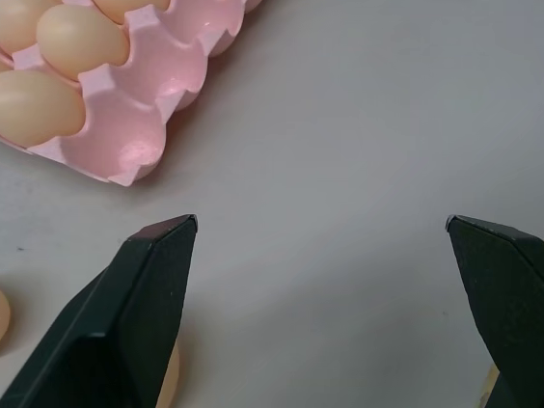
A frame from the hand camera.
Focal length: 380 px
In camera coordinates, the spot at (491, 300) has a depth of 80 millimeters.
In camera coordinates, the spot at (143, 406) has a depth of 66 millimeters.
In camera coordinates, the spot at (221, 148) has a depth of 207 millimeters.
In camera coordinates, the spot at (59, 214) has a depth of 195 millimeters.
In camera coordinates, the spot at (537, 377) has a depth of 64 millimeters.
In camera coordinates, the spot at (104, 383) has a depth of 62 millimeters.
